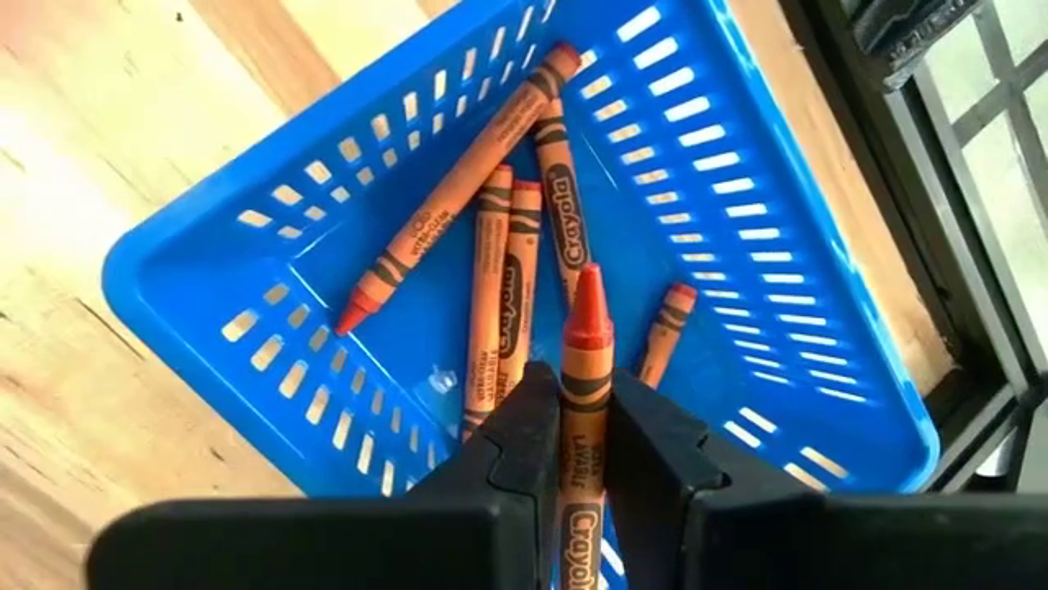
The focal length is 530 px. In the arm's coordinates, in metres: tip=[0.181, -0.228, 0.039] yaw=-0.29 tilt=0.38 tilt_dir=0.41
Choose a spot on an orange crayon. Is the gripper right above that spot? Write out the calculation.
Orange crayon: pixel (588, 351)
Spot straight below the gripper: (530, 343)
Error right in the image ≈ -0.009 m (measured parallel to the ground, though from here the point appears right of the landing spot)
Error up in the image ≈ 0.012 m
Image right, in the arm's axes = (cos(yaw), sin(yaw)) = (cos(-0.29), sin(-0.29)) = (0.958, -0.286)
Image up, in the arm's axes = (-sin(yaw), cos(yaw)) = (0.286, 0.958)
Move = error right · image right + error up · image up = -0.009 · (0.958, -0.286) + 0.012 · (0.286, 0.958) = (-0.005, 0.014) m
New position = tip + move = (0.181, -0.228) + (-0.005, 0.014) = (0.176, -0.214) m
Distance to move = √((-0.005)² + 0.014²) = 0.015 m
Lined up (within 0.02 m)? 0.015 < 0.02, so yes
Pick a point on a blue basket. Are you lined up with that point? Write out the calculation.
Blue basket: pixel (770, 246)
Spot straight below the gripper: (530, 343)
Error right in the image ≈ 0.051 m
Error up in the image ≈ 0.027 m
Image right, in the arm's axes = (cos(yaw), sin(yaw)) = (cos(-0.29), sin(-0.29)) = (0.958, -0.286)
Image up, in the arm's axes = (-sin(yaw), cos(yaw)) = (0.286, 0.958)
Move = error right · image right + error up · image up = 0.051 · (0.958, -0.286) + 0.027 · (0.286, 0.958) = (0.057, 0.011) m
New position = tip + move = (0.181, -0.228) + (0.057, 0.011) = (0.238, -0.217) m
Distance to move = √(0.057² + 0.011²) = 0.058 m
Lined up (within 0.02 m)? 0.058 ≥ 0.02, so no
